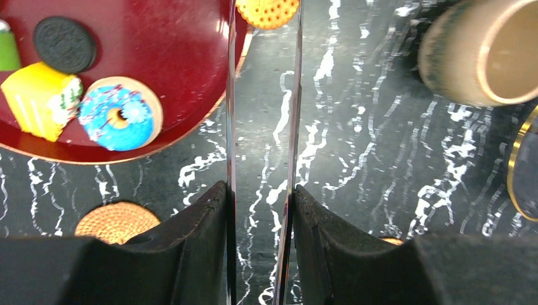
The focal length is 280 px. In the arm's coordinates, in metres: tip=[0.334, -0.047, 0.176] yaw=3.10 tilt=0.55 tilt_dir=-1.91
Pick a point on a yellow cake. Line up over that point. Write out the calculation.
Yellow cake: pixel (39, 98)
Where the gripper would land: (235, 120)
Offset right in the picture ≈ -0.160 m
Offset up in the picture ≈ 0.034 m
Picture right, in the arm's axes = (cos(yaw), sin(yaw)) = (cos(3.10), sin(3.10)) = (-0.999, 0.042)
Picture up, in the arm's axes = (-sin(yaw), cos(yaw)) = (-0.042, -0.999)
Move = offset right × picture right + offset up × picture up = -0.160 × (-0.999, 0.042) + 0.034 × (-0.042, -0.999) = (0.158, -0.041) m
Goal = tip + move = (0.334, -0.047) + (0.158, -0.041) = (0.492, -0.088) m
Length of the move = √(0.158² + (-0.041)²) = 0.163 m
Lined up before the move (within 0.02 m)? 0.163 ≥ 0.02, so no
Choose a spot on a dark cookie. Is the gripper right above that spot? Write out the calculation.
Dark cookie: pixel (64, 43)
Where the gripper would land: (235, 120)
Offset right in the picture ≈ -0.144 m
Offset up in the picture ≈ 0.076 m
Picture right, in the arm's axes = (cos(yaw), sin(yaw)) = (cos(3.10), sin(3.10)) = (-0.999, 0.042)
Picture up, in the arm's axes = (-sin(yaw), cos(yaw)) = (-0.042, -0.999)
Move = offset right × picture right + offset up × picture up = -0.144 × (-0.999, 0.042) + 0.076 × (-0.042, -0.999) = (0.141, -0.082) m
Goal = tip + move = (0.334, -0.047) + (0.141, -0.082) = (0.475, -0.129) m
Length of the move = √(0.141² + (-0.082)²) = 0.163 m
Lined up (within 0.02 m)? 0.163 ≥ 0.02, so no
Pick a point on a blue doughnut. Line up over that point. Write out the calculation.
Blue doughnut: pixel (119, 114)
Where the gripper would land: (235, 120)
Offset right in the picture ≈ -0.111 m
Offset up in the picture ≈ 0.013 m
Picture right, in the arm's axes = (cos(yaw), sin(yaw)) = (cos(3.10), sin(3.10)) = (-0.999, 0.042)
Picture up, in the arm's axes = (-sin(yaw), cos(yaw)) = (-0.042, -0.999)
Move = offset right × picture right + offset up × picture up = -0.111 × (-0.999, 0.042) + 0.013 × (-0.042, -0.999) = (0.110, -0.018) m
Goal = tip + move = (0.334, -0.047) + (0.110, -0.018) = (0.444, -0.065) m
Length of the move = √(0.110² + (-0.018)²) = 0.111 m
Lined up before the move (within 0.02 m)? 0.111 ≥ 0.02, so no
